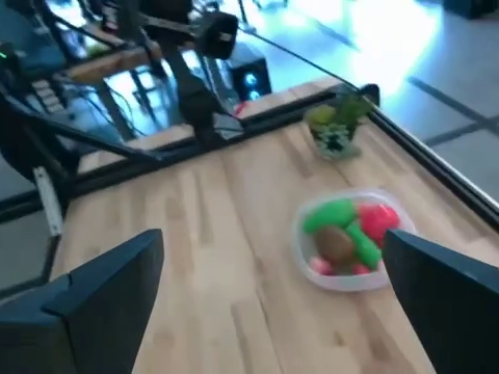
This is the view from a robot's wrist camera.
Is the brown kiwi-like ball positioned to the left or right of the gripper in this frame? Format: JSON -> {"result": "right"}
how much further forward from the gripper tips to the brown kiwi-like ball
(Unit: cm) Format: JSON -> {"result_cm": 33.0}
